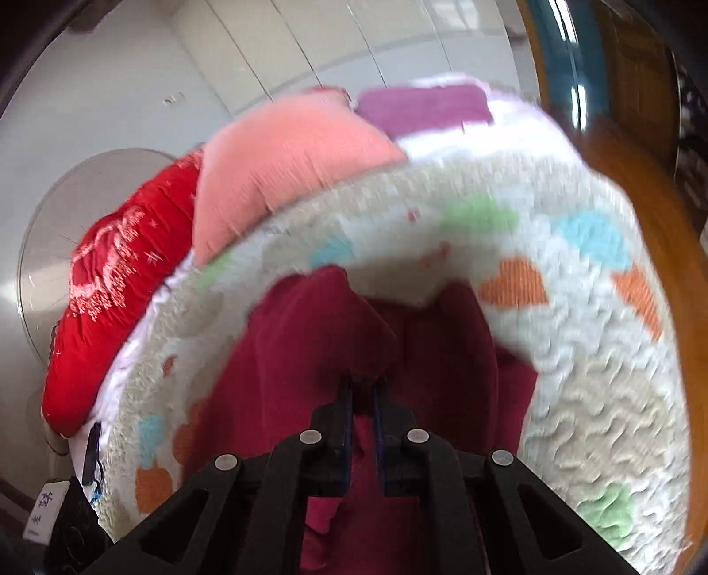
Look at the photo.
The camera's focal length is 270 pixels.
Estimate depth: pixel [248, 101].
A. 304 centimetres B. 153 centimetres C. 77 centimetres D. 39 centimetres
B
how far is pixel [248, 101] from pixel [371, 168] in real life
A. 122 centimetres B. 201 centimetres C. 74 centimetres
B
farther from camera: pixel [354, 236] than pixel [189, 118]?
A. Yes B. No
B
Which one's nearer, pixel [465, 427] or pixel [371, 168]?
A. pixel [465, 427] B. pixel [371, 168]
A
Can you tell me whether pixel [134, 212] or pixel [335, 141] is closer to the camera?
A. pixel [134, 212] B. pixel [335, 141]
B
